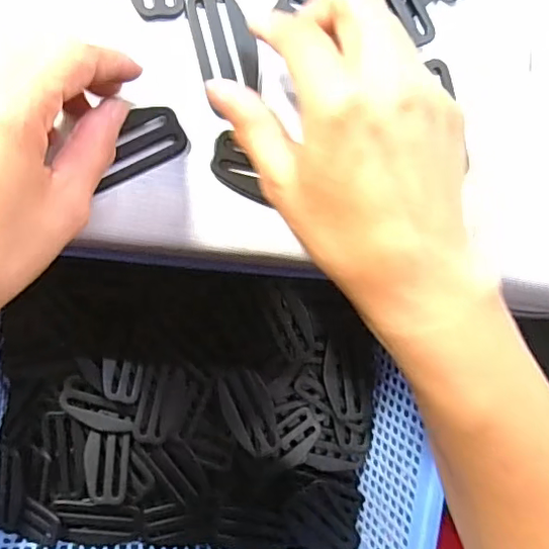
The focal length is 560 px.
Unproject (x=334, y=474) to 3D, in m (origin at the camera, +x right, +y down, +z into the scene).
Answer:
(0.041, 0.140, 0.419)

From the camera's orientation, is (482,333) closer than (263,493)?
Yes

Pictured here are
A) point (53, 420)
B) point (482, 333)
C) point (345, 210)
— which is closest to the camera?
point (345, 210)

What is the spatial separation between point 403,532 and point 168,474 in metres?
0.157

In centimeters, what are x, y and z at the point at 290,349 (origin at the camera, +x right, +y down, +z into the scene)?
(1.0, 5.0, 39.7)

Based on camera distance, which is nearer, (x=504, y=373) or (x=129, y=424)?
(x=504, y=373)

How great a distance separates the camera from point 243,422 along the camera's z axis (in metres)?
0.389

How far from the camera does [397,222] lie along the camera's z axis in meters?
0.197

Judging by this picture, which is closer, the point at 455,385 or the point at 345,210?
the point at 345,210

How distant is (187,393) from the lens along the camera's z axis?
0.383 meters

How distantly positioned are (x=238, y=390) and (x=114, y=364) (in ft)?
0.276

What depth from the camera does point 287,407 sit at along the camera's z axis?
401 mm

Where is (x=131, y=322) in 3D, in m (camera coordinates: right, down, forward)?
(-0.093, 0.031, 0.367)

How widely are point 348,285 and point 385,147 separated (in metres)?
0.052

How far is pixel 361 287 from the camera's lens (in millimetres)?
208

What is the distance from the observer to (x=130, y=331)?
36.8 centimetres

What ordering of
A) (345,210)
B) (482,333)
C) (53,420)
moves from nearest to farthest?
(345,210)
(482,333)
(53,420)

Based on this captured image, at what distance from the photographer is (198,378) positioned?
382 mm

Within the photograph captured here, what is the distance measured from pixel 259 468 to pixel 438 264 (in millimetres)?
251

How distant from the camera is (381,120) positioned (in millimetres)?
190

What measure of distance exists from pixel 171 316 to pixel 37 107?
21.5 centimetres

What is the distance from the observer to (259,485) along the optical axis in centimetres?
40.4

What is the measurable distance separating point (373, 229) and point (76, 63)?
0.391 ft
